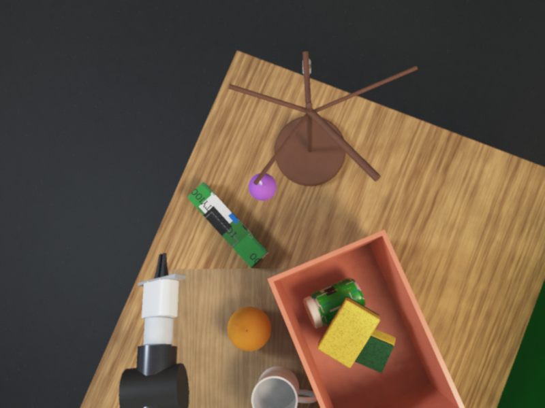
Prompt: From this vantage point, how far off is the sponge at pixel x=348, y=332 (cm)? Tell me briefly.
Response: Maybe 97.8 centimeters.

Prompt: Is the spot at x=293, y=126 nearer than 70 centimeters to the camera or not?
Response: nope

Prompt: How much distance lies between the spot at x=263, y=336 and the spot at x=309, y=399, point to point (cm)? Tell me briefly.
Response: Somewhere around 13.6 centimeters.

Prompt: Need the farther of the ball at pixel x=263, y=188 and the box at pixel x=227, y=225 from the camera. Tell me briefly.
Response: The box lies farther out.

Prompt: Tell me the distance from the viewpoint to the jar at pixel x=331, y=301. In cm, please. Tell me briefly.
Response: Depth: 102.7 centimeters.

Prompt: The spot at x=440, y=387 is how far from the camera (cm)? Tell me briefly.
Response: That's 97.7 centimeters.

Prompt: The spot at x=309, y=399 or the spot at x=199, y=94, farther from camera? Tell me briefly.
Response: The spot at x=199, y=94 lies farther out.

